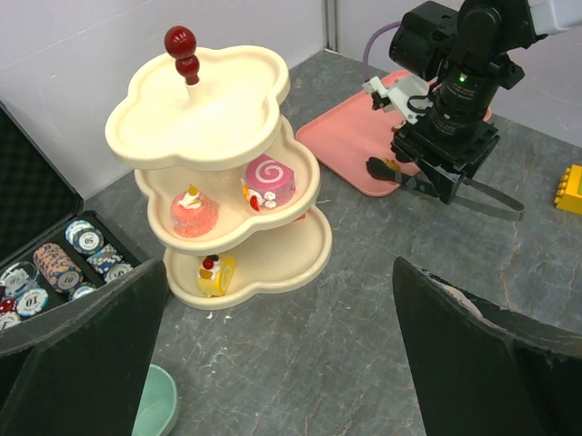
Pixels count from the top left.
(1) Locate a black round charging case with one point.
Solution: This image doesn't seem to have a black round charging case in it.
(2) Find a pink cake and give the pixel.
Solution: (x=192, y=210)
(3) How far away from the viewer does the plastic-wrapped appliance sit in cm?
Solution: I don't see the plastic-wrapped appliance anywhere in the frame.
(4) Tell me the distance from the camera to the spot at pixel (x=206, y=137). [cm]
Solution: Roughly 38.3 centimeters.
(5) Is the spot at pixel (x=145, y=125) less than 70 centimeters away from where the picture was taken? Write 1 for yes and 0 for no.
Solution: 1
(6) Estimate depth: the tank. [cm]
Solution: I can't find the tank in this picture.
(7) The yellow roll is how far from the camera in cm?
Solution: 50.9 centimeters.
